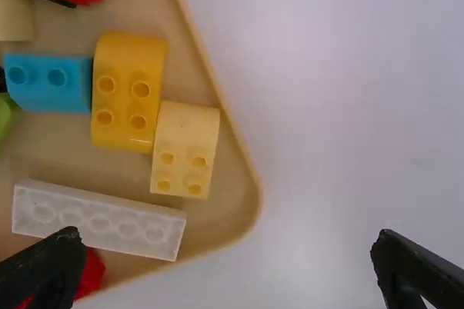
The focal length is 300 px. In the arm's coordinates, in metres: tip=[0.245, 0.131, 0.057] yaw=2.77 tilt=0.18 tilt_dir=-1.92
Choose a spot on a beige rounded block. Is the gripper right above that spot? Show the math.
Beige rounded block: pixel (3, 3)
Where the gripper would land: (227, 155)
Gap right in the picture ≈ -0.101 m
Gap up in the picture ≈ 0.082 m
Picture right, in the arm's axes = (cos(yaw), sin(yaw)) = (cos(2.77), sin(2.77)) = (-0.932, 0.363)
Picture up, in the arm's axes = (-sin(yaw), cos(yaw)) = (-0.363, -0.932)
Move = gap right × picture right + gap up × picture up = -0.101 × (-0.932, 0.363) + 0.082 × (-0.363, -0.932) = (0.064, -0.113) m
Goal = tip + move = (0.245, 0.131) + (0.064, -0.113) = (0.309, 0.018) m
Length of the move = √(0.064² + (-0.113)²) = 0.130 m
Lined up (within 0.02 m)? 0.130 ≥ 0.02, so no
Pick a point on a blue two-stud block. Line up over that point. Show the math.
Blue two-stud block: pixel (47, 82)
Where the gripper would land: (227, 155)
Gap right in the picture ≈ -0.080 m
Gap up in the picture ≈ 0.047 m
Picture right, in the arm's axes = (cos(yaw), sin(yaw)) = (cos(2.77), sin(2.77)) = (-0.932, 0.363)
Picture up, in the arm's axes = (-sin(yaw), cos(yaw)) = (-0.363, -0.932)
Move = gap right × picture right + gap up × picture up = -0.080 × (-0.932, 0.363) + 0.047 × (-0.363, -0.932) = (0.057, -0.073) m
Goal = tip + move = (0.245, 0.131) + (0.057, -0.073) = (0.302, 0.058) m
Length of the move = √(0.057² + (-0.073)²) = 0.093 m
Lined up already (within 0.02 m)? 0.093 ≥ 0.02, so no
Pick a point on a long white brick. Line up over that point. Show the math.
Long white brick: pixel (100, 218)
Where the gripper would land: (227, 155)
Gap right in the picture ≈ -0.074 m
Gap up in the picture ≈ -0.033 m
Picture right, in the arm's axes = (cos(yaw), sin(yaw)) = (cos(2.77), sin(2.77)) = (-0.932, 0.363)
Picture up, in the arm's axes = (-sin(yaw), cos(yaw)) = (-0.363, -0.932)
Move = gap right × picture right + gap up × picture up = -0.074 × (-0.932, 0.363) + (-0.033) × (-0.363, -0.932) = (0.081, 0.004) m
Goal = tip + move = (0.245, 0.131) + (0.081, 0.004) = (0.326, 0.135) m
Length of the move = √(0.081² + 0.004²) = 0.081 m
Lined up already (within 0.02 m)? 0.081 ≥ 0.02, so no
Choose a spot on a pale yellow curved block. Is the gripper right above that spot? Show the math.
Pale yellow curved block: pixel (186, 152)
Where the gripper would land: (227, 155)
Gap right in the picture ≈ -0.021 m
Gap up in the picture ≈ 0.010 m
Picture right, in the arm's axes = (cos(yaw), sin(yaw)) = (cos(2.77), sin(2.77)) = (-0.932, 0.363)
Picture up, in the arm's axes = (-sin(yaw), cos(yaw)) = (-0.363, -0.932)
Move = gap right × picture right + gap up × picture up = -0.021 × (-0.932, 0.363) + 0.010 × (-0.363, -0.932) = (0.016, -0.017) m
Goal = tip + move = (0.245, 0.131) + (0.016, -0.017) = (0.261, 0.114) m
Length of the move = √(0.016² + (-0.017)²) = 0.023 m
Lined up (within 0.02 m)? 0.023 ≥ 0.02, so no
